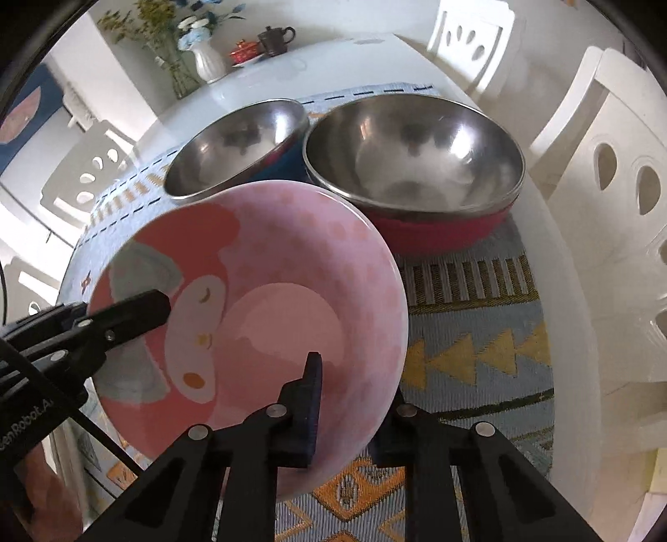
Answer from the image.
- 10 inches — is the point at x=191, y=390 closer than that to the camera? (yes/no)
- yes
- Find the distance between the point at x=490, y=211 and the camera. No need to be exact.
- 3 inches
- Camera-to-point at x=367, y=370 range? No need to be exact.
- 4 inches
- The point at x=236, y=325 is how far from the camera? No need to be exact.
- 6 inches
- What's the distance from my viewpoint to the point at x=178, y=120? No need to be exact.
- 17 inches
